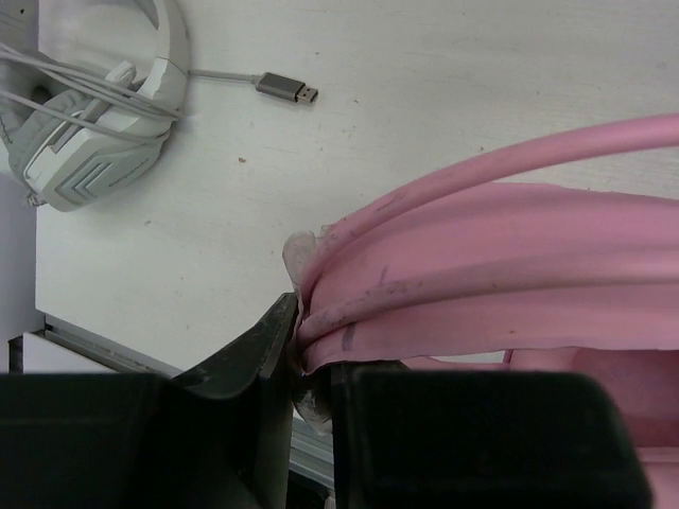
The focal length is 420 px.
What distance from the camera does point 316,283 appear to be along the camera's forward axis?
0.12 meters

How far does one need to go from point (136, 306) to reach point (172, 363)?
6.7 centimetres

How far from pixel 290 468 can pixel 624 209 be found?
36.8cm

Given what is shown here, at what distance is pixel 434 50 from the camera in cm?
27.7

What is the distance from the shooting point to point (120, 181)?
337 millimetres

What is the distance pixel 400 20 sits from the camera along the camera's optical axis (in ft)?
0.92

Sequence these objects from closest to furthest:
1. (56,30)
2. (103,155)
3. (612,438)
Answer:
(612,438), (103,155), (56,30)

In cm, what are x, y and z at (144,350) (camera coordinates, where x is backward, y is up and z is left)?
(-41.9, -9.3, 18.9)

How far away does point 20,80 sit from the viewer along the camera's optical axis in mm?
302

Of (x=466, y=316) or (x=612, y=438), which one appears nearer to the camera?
(x=612, y=438)

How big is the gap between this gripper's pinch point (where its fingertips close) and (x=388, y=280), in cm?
5.9

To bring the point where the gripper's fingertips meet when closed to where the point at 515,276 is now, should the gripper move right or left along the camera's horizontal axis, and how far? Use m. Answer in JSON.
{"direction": "right", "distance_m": 0.042}

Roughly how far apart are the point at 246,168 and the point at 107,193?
116 millimetres

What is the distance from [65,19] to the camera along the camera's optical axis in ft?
1.27

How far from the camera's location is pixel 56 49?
39.7 cm

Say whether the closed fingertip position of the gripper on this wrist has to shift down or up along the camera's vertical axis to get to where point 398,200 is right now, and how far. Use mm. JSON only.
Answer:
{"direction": "up", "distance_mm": 31}

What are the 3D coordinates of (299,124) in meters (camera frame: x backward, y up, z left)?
(-0.320, 0.103, 0.024)

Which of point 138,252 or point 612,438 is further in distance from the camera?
point 138,252

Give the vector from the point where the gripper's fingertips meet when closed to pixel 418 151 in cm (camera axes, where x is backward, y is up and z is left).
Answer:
(-14.2, 9.2, -6.6)

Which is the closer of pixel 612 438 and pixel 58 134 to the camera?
pixel 612 438

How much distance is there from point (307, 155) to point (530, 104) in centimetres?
15.8

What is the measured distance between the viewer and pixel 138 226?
397mm

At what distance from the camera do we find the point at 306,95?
30.6cm

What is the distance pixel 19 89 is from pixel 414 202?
1.110 ft

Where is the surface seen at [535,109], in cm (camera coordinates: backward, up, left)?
(-26.1, 9.4, -12.9)

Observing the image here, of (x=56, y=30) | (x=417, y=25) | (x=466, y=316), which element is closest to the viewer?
(x=466, y=316)

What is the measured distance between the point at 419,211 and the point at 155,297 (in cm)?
36.1
